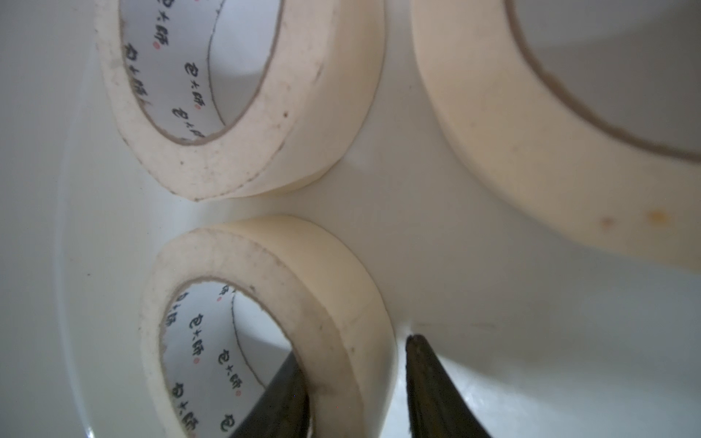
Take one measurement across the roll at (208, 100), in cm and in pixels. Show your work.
Physical size ≈ 10.5 cm
Endpoints: (110, 100), (371, 100)
Apparent size = 371 - 110 = 261 px
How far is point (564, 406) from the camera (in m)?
0.086
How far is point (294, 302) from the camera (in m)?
0.071
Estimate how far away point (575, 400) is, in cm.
8.5
